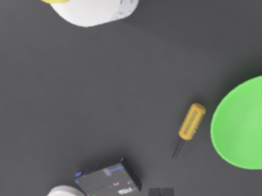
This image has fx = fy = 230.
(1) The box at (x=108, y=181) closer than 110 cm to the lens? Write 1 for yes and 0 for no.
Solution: 1
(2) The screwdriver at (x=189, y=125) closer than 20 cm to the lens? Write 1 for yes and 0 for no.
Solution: 0
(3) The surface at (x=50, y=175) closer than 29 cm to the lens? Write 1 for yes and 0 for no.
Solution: 0
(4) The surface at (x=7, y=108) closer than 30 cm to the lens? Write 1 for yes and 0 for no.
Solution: 0
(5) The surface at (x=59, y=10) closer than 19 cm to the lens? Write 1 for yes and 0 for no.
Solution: 0
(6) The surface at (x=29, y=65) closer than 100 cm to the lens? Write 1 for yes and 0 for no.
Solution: 1
